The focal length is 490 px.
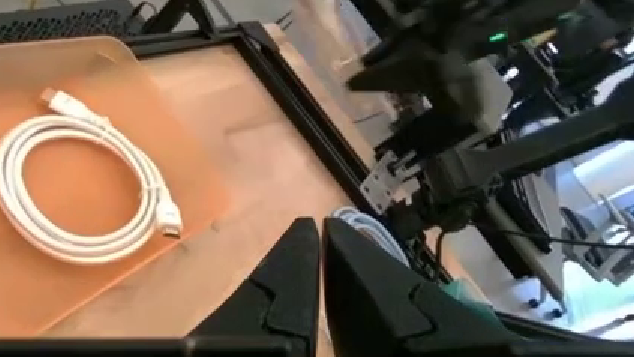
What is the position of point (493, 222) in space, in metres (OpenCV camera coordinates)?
(0.343, 0.085, 0.991)

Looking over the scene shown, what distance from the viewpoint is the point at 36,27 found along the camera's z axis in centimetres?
80.0

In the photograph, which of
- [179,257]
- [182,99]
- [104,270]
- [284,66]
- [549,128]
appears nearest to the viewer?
[104,270]

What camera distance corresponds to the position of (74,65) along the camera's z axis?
0.396 m

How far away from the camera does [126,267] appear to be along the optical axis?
386 millimetres

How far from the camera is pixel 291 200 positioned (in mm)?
610

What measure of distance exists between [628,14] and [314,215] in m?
0.386

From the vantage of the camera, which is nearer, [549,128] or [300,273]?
[300,273]

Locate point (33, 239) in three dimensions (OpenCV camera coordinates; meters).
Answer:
(-0.195, 0.042, 0.318)

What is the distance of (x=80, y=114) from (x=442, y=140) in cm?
72.6

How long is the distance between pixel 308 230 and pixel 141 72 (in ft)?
1.226

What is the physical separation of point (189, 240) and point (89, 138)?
0.130 m

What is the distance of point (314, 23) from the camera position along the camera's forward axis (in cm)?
44.2

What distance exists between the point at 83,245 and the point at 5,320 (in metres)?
0.067

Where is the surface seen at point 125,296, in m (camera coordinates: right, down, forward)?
(-0.151, 0.092, 0.373)

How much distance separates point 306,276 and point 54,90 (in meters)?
0.405

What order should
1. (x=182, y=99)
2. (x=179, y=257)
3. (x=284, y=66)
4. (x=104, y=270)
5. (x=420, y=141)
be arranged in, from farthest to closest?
(x=420, y=141)
(x=284, y=66)
(x=182, y=99)
(x=179, y=257)
(x=104, y=270)

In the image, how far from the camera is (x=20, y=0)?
159.5 centimetres

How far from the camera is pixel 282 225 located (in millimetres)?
568

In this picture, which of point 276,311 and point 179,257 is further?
point 179,257

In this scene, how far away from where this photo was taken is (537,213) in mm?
1067

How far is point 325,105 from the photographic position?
0.817 metres

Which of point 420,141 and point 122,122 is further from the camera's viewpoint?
point 420,141
